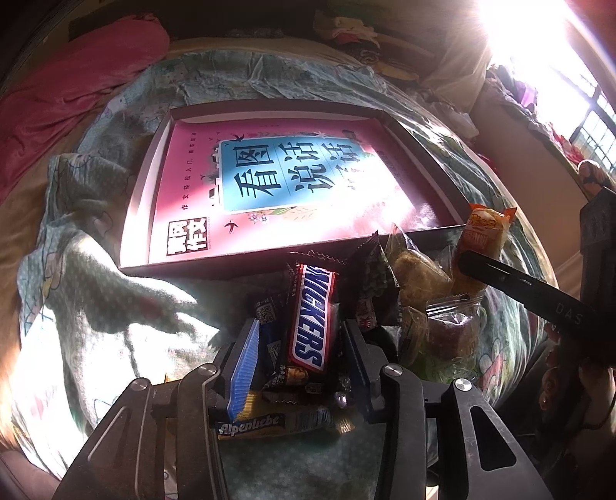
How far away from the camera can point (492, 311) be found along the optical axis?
0.176 meters

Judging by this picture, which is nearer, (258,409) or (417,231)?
(258,409)

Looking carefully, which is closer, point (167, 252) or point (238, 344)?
point (238, 344)

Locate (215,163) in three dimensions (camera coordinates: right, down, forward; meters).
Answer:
(-0.086, -0.098, 0.208)

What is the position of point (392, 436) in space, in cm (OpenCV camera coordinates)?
(2.4, 4.6, 4.8)

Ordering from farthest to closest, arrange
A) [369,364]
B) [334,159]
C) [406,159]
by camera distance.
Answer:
[406,159], [334,159], [369,364]

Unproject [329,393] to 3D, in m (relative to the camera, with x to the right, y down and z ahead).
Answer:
(0.013, 0.064, 0.105)

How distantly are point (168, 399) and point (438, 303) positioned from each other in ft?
0.474

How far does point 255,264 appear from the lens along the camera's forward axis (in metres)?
0.139

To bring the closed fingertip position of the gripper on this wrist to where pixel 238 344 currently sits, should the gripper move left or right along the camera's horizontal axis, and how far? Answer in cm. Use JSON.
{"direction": "left", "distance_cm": 2.7}

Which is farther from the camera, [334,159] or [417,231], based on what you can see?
[334,159]

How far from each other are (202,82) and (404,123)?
40.6 cm

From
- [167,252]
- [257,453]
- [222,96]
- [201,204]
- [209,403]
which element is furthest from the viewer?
[222,96]

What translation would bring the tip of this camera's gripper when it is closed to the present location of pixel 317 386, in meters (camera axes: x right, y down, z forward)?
(0.007, 0.025, -0.026)

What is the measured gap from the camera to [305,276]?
0.122 metres

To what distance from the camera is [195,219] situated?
6.71 inches

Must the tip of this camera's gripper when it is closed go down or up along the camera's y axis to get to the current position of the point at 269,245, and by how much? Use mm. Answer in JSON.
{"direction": "up", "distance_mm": 48}

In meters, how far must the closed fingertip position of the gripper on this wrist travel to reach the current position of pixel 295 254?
0.041

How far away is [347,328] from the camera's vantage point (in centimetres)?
10.9

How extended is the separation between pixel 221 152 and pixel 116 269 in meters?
0.165

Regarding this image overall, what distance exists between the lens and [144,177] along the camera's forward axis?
157 millimetres

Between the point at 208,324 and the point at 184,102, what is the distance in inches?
13.63

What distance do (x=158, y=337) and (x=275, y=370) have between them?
0.071m

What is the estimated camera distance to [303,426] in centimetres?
10.5

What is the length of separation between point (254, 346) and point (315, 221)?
0.115 m

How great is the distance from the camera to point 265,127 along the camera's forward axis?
0.254 metres

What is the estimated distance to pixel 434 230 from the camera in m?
0.166
